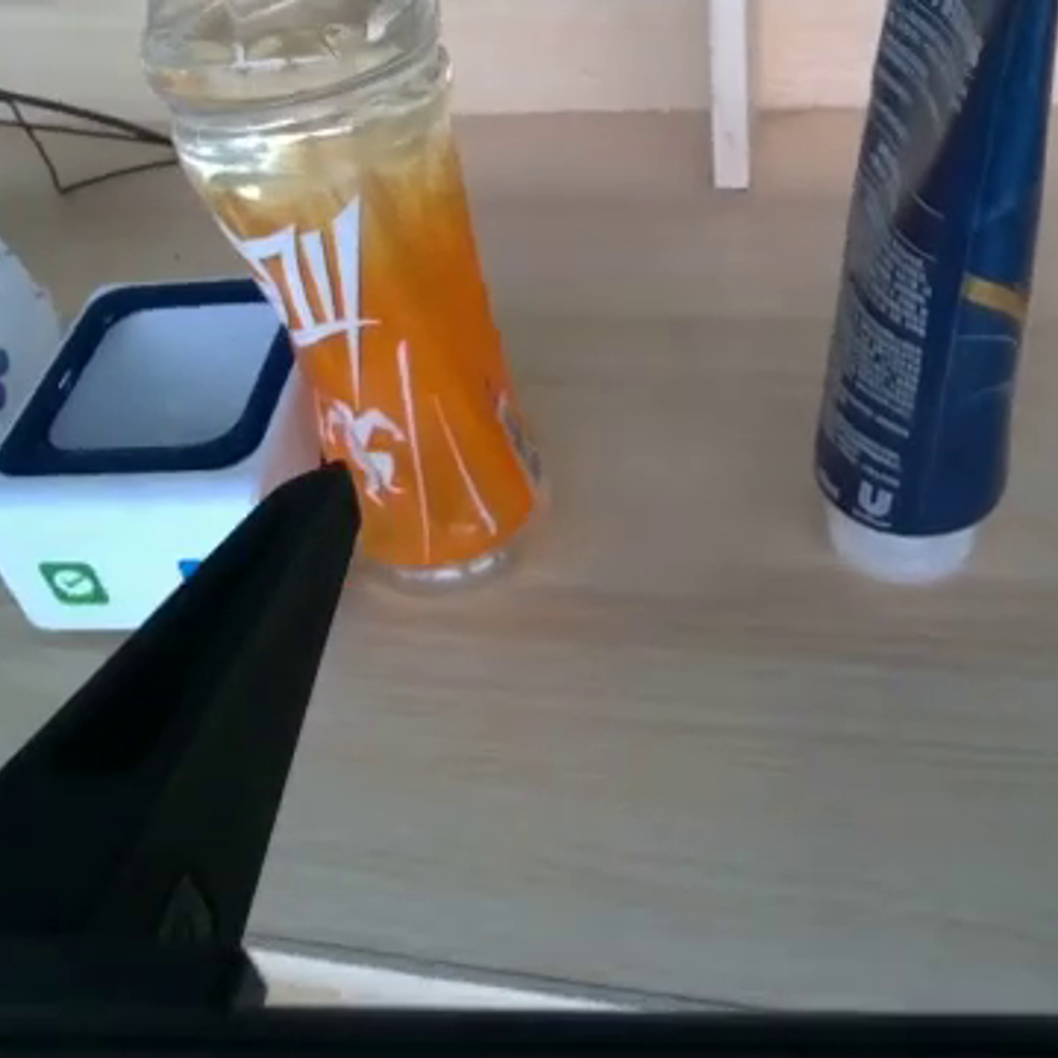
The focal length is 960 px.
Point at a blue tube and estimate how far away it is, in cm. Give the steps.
Location: (924, 295)
Endpoints: (841, 274), (1031, 298)
Apparent size = √((1031 - 841)² + (298 - 274)²) = 192 px
Real size ≈ 4.5 cm
Distance from the camera = focal length · real size / apparent size = 960 · 4.5 / 192 = 22.5 cm
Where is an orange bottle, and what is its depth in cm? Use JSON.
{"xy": [365, 371], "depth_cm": 24.8}
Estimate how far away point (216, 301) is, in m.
0.319
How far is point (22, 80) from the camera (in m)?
0.649
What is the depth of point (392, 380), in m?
0.252
